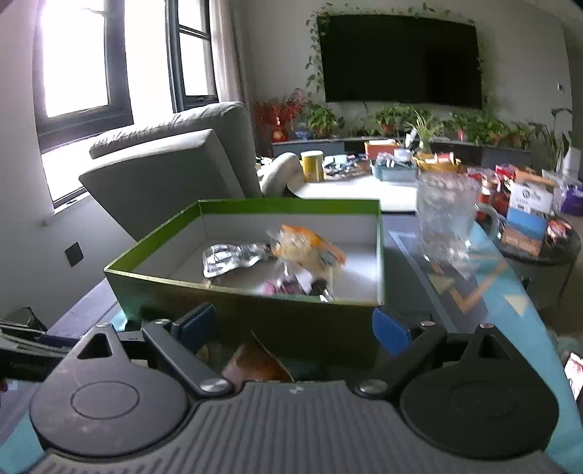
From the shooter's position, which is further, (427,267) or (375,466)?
(427,267)

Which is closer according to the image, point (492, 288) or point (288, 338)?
point (288, 338)

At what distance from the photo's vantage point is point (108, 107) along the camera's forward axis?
3.588ft

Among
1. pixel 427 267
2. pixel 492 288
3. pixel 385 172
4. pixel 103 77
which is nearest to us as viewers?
pixel 492 288

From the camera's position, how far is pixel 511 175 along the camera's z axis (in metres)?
0.787

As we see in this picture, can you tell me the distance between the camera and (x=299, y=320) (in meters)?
0.184

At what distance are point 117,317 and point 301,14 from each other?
9.297 ft

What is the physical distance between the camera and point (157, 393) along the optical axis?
0.049 metres

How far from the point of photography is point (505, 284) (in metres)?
0.248

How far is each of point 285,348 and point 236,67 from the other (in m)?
2.552

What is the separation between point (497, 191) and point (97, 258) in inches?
68.96

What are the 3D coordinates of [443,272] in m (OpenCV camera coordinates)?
(0.181, 0.035, 0.292)

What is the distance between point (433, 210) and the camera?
283mm

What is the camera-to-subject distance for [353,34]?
1918 mm

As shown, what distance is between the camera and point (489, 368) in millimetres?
53

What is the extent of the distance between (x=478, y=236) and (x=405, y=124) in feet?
7.388

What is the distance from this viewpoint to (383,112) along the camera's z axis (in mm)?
2155

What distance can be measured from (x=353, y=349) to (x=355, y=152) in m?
2.373

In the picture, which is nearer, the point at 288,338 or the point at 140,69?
the point at 288,338

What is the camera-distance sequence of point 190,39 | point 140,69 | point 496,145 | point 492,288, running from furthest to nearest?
point 496,145, point 190,39, point 140,69, point 492,288

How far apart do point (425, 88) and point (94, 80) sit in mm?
2612

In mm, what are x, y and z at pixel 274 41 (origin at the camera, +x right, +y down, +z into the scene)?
(-194, -1975, 2108)

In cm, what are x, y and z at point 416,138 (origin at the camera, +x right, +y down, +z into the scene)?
(61.1, -52.6, 118.5)
